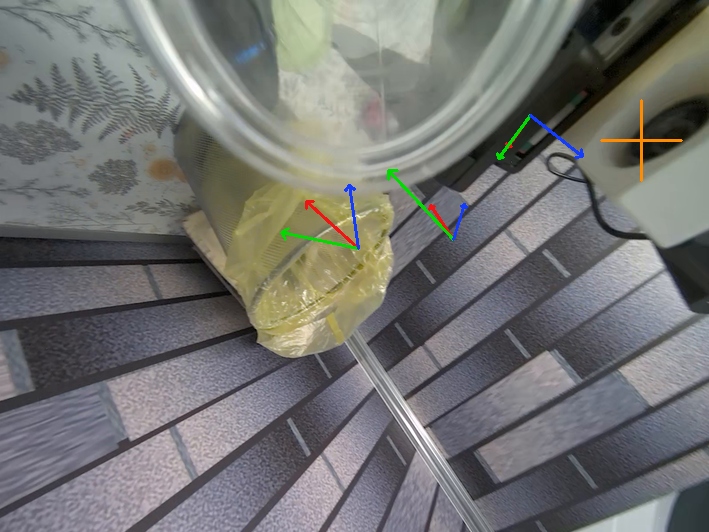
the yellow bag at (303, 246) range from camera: 0.321m.
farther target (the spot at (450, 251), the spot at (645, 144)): The spot at (450, 251).
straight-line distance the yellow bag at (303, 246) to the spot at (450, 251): 0.521m.
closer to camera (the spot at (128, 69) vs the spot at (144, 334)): The spot at (128, 69).
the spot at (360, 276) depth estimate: 0.519m.
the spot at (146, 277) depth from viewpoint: 0.537m.
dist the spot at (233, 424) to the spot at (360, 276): 0.305m.
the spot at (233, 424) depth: 0.488m.
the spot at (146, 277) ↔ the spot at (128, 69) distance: 0.323m.
